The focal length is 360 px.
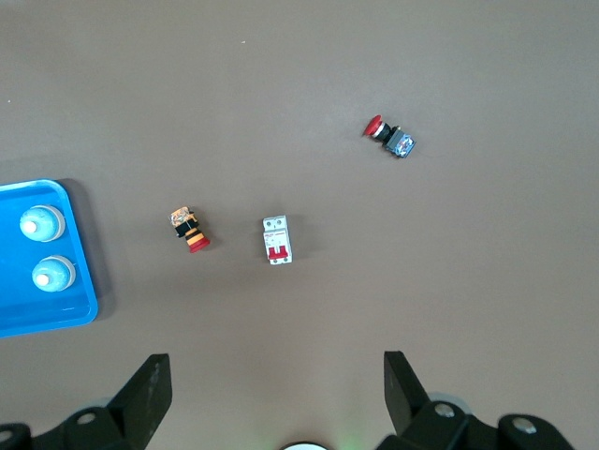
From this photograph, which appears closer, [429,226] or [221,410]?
[429,226]

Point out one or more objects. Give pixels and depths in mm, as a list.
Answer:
- tray (37, 320): 655 mm

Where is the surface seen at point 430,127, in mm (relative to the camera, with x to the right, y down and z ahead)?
(218, -166, 608)

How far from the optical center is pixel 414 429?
96 mm

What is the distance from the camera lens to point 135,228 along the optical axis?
642 mm

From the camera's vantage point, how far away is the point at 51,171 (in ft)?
2.05

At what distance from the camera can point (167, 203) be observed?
2.079 feet

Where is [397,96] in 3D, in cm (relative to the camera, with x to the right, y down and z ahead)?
(15.9, -21.6, 59.9)

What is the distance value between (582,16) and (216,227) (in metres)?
0.69

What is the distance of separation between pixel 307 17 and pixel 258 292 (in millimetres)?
473

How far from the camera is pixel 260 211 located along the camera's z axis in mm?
635

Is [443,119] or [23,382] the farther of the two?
[23,382]

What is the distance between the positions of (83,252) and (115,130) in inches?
8.59

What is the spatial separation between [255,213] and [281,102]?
19.2 centimetres

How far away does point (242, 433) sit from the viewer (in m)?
0.72

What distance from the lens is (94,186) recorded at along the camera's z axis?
62.9 cm

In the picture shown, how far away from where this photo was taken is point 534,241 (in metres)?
0.64
